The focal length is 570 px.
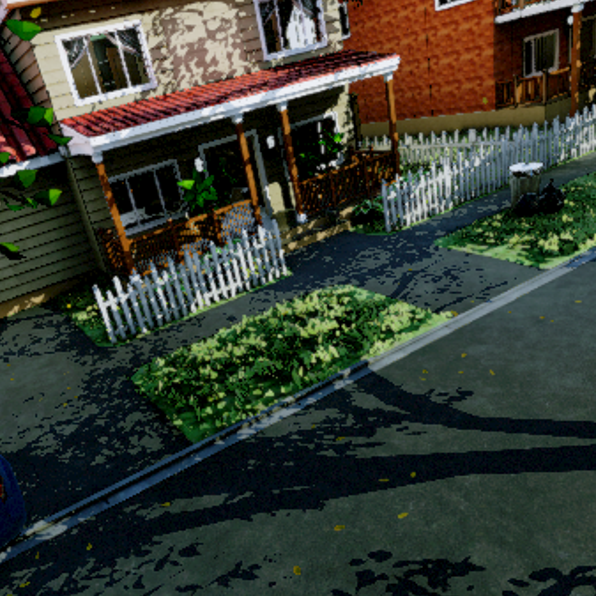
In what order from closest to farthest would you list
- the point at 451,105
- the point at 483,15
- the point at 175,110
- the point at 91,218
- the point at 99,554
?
the point at 99,554 → the point at 175,110 → the point at 91,218 → the point at 483,15 → the point at 451,105

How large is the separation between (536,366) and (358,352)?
2323 millimetres

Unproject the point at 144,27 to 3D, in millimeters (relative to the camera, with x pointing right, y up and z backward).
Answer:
(-3538, 5995, -13227)

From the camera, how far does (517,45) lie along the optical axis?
2283 cm

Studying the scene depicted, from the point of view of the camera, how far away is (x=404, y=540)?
5.02 m

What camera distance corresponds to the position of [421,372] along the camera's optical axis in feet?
25.6

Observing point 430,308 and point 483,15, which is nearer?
point 430,308

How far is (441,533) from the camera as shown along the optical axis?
5037 mm

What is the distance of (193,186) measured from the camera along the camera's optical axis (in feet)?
42.1

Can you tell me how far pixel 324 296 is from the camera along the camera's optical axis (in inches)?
426

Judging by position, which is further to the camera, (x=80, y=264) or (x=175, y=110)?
(x=80, y=264)

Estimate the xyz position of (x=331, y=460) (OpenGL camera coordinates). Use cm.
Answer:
(36, -185, -627)

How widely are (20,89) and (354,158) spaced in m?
9.01

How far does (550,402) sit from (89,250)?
11.4 metres

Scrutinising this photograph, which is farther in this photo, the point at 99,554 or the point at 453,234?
the point at 453,234

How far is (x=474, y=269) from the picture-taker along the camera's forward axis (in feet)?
35.5

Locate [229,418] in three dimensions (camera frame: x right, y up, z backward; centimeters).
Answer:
(-96, -166, -749)

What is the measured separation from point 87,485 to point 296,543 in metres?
2.92

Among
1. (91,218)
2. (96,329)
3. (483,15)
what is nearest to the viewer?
(96,329)

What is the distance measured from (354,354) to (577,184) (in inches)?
349

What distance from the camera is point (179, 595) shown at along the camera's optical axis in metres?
4.75

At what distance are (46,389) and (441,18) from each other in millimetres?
20980

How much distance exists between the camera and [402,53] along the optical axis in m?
25.5
